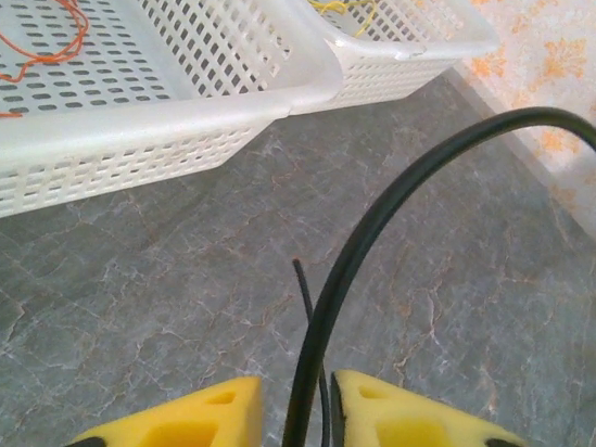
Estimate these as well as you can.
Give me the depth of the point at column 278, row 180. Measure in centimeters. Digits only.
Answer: 33.2
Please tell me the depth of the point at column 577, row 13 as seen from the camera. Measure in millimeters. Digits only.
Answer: 522
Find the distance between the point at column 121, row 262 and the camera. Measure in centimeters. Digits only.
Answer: 23.9
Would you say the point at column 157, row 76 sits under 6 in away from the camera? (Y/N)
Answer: N
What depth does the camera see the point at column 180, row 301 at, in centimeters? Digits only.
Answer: 24.3
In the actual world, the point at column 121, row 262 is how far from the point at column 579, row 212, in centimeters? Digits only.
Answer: 59.7
